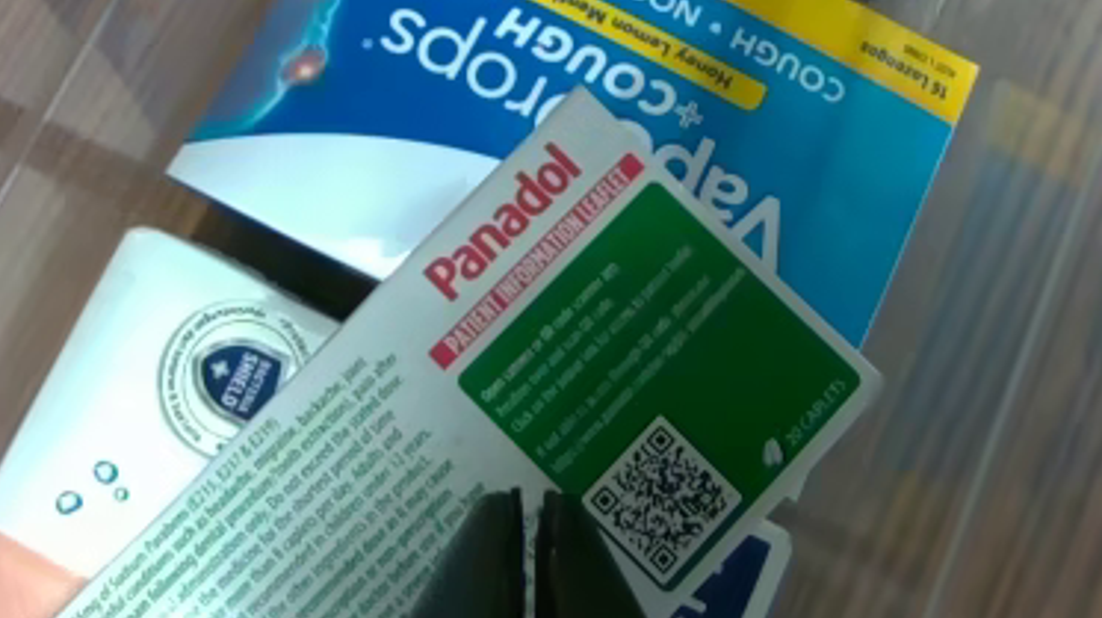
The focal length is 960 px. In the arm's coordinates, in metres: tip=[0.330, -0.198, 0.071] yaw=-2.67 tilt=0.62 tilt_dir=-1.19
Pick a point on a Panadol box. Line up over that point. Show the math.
Panadol box: at (610, 332)
Spot straight below the gripper: (504, 456)
Gap right in the image ≈ 0.010 m
Gap up in the image ≈ 0.021 m
Image right, in the arm's axes = (cos(yaw), sin(yaw)) = (cos(-2.67), sin(-2.67)) = (-0.891, -0.454)
Image up, in the arm's axes = (-sin(yaw), cos(yaw)) = (0.454, -0.891)
Move = gap right * image right + gap up * image up = 0.010 * (-0.891, -0.454) + 0.021 * (0.454, -0.891) = (0.001, -0.023) m
Target = tip + move = (0.330, -0.198) + (0.001, -0.023) = (0.331, -0.221) m
Distance to move = sqrt(0.001^2 + (-0.023)^2) = 0.023 m
Lined up before the move (within 0.02 m)? 0.023 >= 0.02, so no
